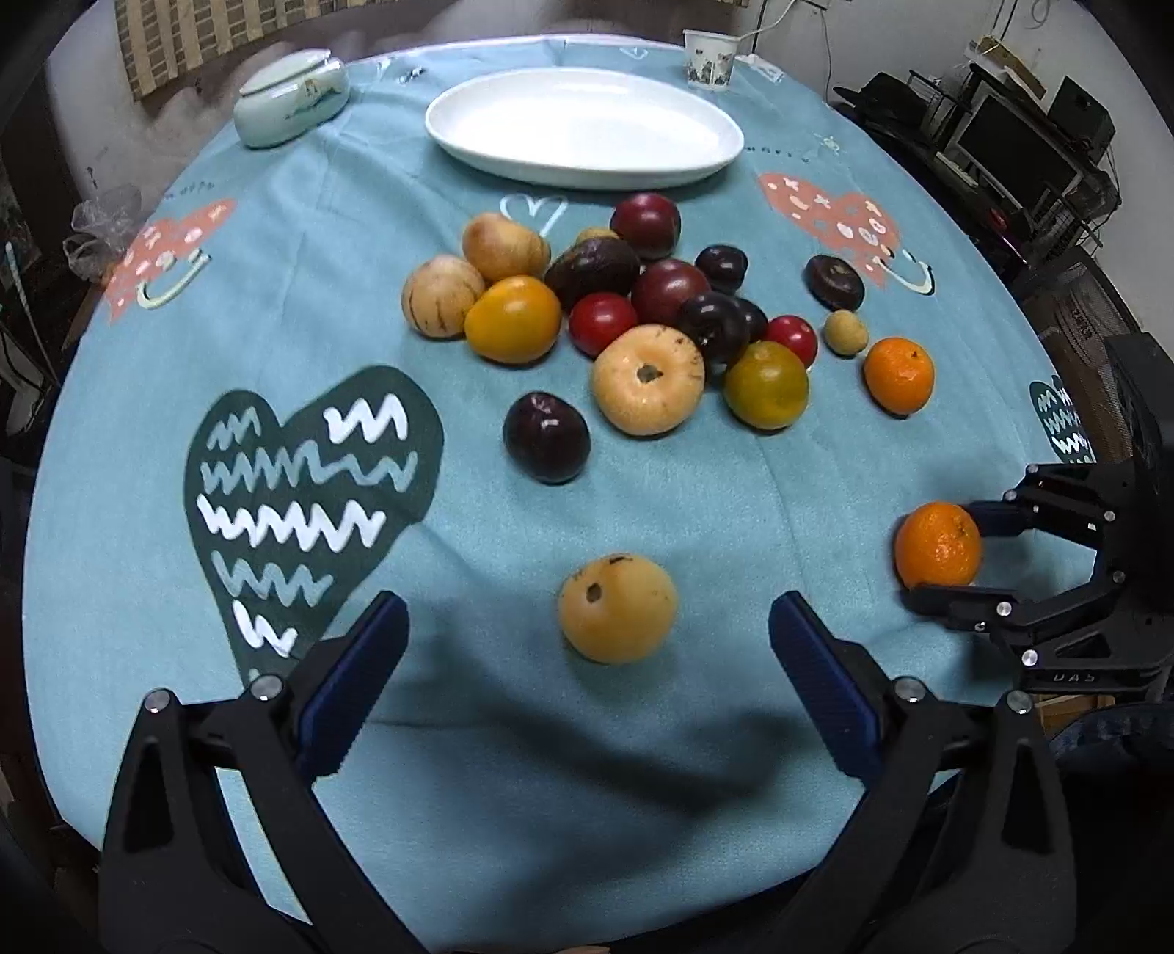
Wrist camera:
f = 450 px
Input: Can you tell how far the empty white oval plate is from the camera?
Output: approx. 30.7 centimeters
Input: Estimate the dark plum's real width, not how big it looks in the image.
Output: approx. 3.5 centimeters
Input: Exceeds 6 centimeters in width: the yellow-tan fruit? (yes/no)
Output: no
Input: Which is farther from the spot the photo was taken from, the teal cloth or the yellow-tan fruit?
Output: the teal cloth
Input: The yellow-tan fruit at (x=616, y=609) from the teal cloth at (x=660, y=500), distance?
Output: approx. 5.8 centimeters
